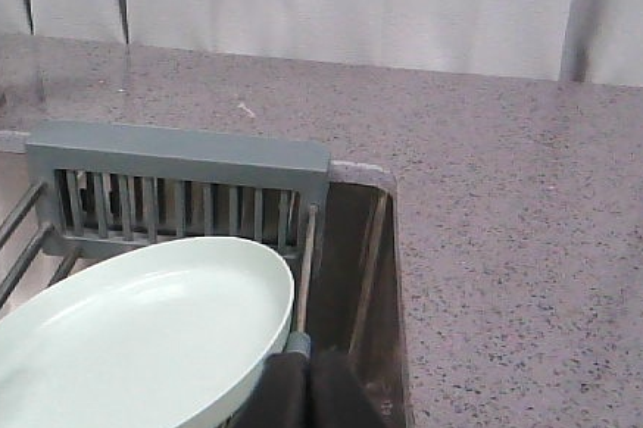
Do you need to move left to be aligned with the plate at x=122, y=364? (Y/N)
Y

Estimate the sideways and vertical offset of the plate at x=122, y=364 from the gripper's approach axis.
9.6 centimetres to the left / 13.2 centimetres down

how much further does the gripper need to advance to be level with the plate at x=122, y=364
about 22.9 centimetres

